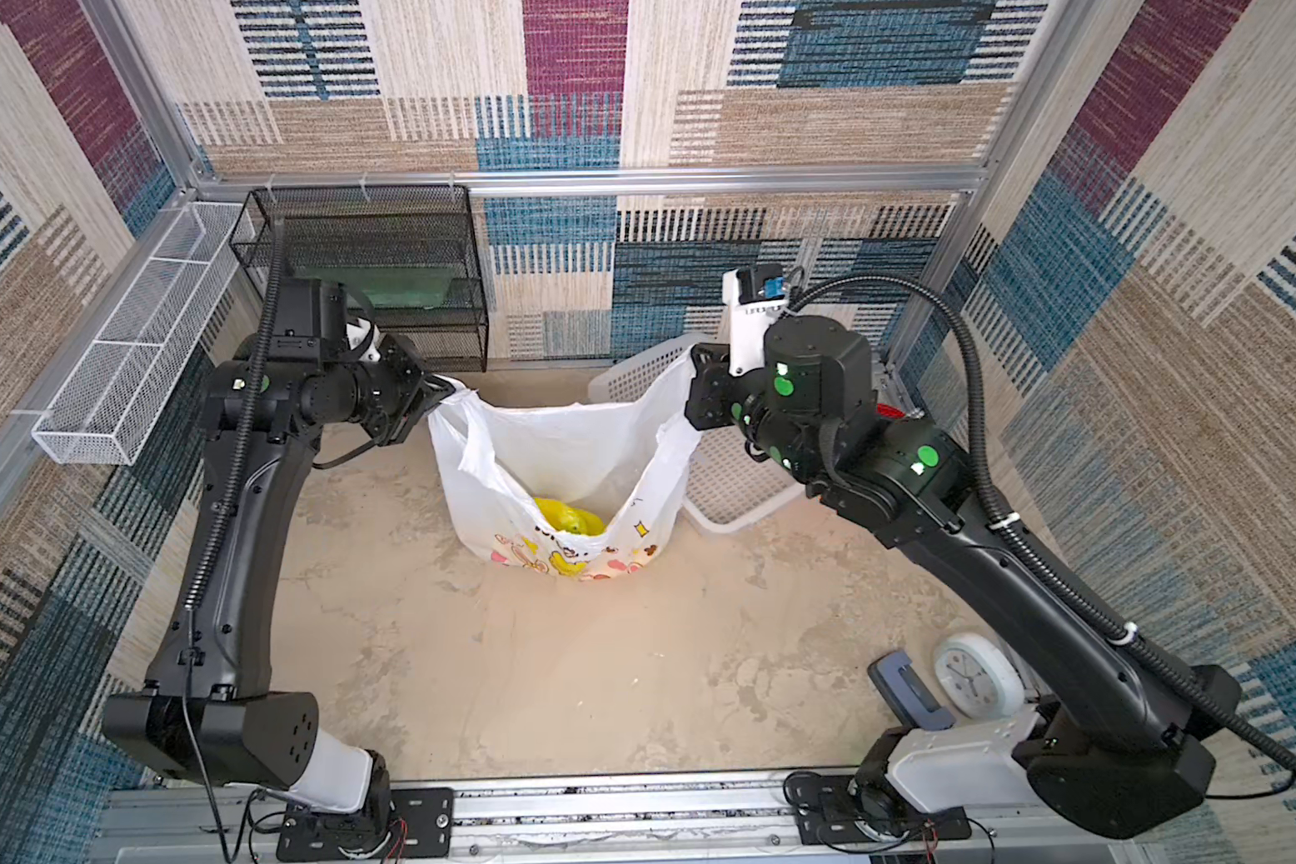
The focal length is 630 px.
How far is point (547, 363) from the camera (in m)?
1.26
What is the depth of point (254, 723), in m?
0.40
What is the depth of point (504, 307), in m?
1.18
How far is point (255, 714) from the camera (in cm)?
40.1
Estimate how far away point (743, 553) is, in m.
0.98
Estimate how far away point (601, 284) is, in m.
1.14
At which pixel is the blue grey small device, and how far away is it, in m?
(886, 667), 0.840 m
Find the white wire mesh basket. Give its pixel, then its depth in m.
(102, 412), 0.713 m
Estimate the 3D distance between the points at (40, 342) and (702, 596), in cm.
87.9
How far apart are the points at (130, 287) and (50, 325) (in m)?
0.10
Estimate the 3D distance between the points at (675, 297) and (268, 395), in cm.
84.4
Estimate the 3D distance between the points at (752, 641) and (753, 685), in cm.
6.0
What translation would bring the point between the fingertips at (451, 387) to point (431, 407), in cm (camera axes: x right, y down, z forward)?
-1.2, 2.3, -5.3
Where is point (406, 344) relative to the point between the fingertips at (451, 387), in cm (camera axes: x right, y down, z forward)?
-2.9, -3.8, -8.5
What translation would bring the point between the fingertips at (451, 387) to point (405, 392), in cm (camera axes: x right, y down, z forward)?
-2.7, 1.0, -9.8
